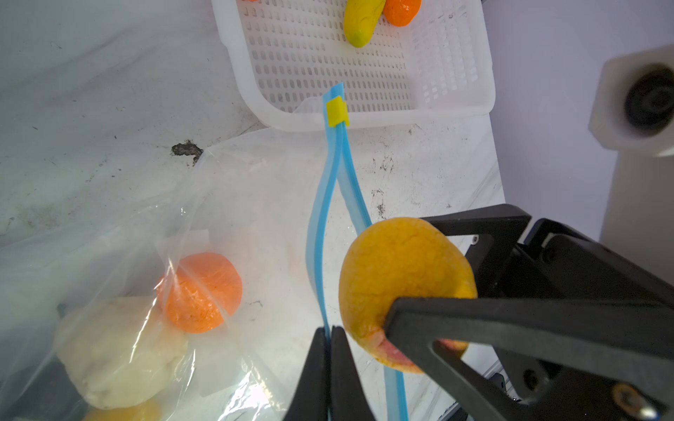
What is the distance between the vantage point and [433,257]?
0.093m

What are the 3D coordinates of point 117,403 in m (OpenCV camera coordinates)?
(-0.161, 0.138, 0.177)

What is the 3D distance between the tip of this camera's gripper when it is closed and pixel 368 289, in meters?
0.026

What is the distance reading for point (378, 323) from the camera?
9.2 cm

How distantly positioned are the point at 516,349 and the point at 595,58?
24.38 inches

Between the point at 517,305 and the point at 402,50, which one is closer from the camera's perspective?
the point at 517,305

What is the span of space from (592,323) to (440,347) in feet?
0.135

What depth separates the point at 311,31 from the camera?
313mm

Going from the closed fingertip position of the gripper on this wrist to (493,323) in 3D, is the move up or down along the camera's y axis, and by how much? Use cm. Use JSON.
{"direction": "up", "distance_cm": 1.9}

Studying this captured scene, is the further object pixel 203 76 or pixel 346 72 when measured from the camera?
pixel 346 72

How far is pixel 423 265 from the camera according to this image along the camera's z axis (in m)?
0.091

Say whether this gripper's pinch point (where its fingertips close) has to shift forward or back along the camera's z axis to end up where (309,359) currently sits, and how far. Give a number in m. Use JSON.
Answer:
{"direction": "back", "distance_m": 0.018}

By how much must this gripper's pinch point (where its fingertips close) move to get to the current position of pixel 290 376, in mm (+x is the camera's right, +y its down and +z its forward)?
(-46, 132, 180)

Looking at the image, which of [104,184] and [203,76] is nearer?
[104,184]

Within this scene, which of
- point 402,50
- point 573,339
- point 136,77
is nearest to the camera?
point 573,339

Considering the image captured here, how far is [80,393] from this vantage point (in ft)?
0.579

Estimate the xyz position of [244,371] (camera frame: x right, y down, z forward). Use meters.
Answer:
(-0.092, 0.163, 0.252)

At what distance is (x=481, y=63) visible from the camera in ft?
1.076

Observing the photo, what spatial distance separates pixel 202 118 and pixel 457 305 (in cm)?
27.6

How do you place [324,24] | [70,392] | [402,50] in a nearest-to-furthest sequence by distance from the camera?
1. [70,392]
2. [324,24]
3. [402,50]

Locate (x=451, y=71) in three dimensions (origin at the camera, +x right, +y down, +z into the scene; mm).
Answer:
(180, -192, 356)

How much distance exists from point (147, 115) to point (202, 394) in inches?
10.24

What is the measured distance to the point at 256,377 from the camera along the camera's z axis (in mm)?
257

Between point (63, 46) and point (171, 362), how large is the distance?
27.3 centimetres

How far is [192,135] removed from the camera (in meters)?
0.246

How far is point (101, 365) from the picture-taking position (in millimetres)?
178

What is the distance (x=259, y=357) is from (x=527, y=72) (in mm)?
696
